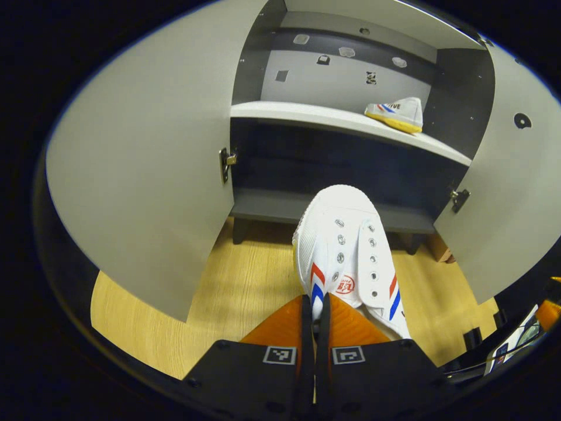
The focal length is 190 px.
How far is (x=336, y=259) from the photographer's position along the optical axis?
147 mm

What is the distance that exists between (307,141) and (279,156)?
0.258 ft

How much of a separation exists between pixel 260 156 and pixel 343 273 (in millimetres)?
375

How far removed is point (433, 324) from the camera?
19.5cm

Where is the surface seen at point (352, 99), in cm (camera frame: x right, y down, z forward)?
(14.4, -28.1, 32.2)

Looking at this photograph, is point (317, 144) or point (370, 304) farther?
point (317, 144)

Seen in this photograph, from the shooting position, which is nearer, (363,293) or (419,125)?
(363,293)

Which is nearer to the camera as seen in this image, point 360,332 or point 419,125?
point 360,332

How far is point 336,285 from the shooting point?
0.455 ft

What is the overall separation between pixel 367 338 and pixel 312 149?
1.375 feet

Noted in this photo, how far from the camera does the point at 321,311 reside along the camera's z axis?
0.373 feet

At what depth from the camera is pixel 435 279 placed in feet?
0.900

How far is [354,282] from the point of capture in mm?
138

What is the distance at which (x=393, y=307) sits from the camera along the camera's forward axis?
113 millimetres

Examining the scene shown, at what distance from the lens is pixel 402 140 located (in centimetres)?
19.7

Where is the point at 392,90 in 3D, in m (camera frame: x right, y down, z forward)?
(0.235, -0.317, 0.280)

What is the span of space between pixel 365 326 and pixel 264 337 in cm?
5.9

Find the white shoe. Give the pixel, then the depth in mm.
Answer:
(345, 257), 150 mm
